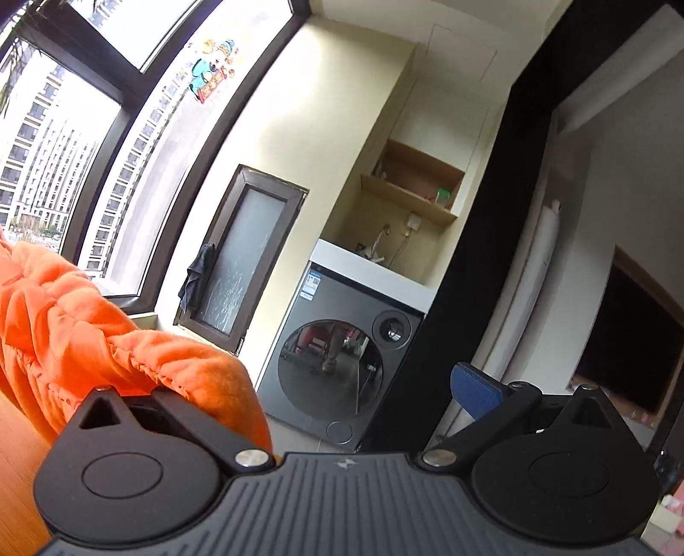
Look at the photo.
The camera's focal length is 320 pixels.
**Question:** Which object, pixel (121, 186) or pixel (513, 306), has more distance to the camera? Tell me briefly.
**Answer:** The farther one is pixel (513, 306).

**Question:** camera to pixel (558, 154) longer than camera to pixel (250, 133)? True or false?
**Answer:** True

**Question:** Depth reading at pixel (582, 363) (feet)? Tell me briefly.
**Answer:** It's 7 ft away.

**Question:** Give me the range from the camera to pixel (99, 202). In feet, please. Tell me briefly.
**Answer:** Depth: 4 ft.

